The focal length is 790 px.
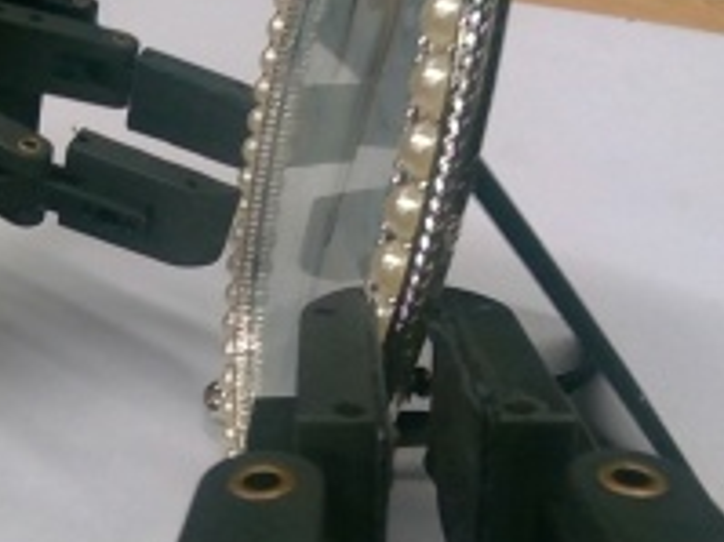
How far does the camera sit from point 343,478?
74mm

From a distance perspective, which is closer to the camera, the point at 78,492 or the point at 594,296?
the point at 78,492

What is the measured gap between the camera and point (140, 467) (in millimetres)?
216

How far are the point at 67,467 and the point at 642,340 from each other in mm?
172

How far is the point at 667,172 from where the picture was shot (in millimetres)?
304

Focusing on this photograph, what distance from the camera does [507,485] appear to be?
3.02 inches

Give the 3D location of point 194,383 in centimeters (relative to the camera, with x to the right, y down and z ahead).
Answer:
(-5.1, 3.4, 23.8)

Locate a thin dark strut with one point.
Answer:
(573, 307)

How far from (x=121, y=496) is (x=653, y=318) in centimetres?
16.6

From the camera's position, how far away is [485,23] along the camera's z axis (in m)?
0.10

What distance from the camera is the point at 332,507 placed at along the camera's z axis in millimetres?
74

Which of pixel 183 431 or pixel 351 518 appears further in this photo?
pixel 183 431

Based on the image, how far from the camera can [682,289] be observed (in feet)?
0.84

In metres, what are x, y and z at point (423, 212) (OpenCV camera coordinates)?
(0.007, -0.007, 0.097)

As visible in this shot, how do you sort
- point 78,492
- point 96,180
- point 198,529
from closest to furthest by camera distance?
point 198,529
point 96,180
point 78,492

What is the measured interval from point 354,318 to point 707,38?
1.163ft

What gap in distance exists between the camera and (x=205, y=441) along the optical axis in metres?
0.22
